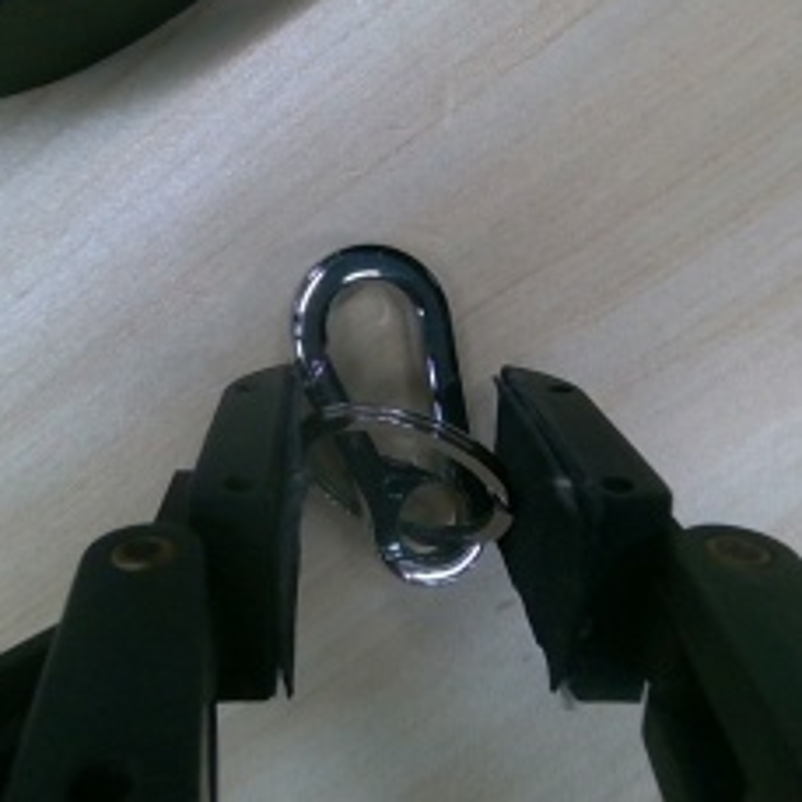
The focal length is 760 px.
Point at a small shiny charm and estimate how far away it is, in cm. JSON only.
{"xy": [432, 499], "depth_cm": 9.5}
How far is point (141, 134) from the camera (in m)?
0.10
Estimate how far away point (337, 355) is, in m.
0.09
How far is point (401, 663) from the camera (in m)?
0.12
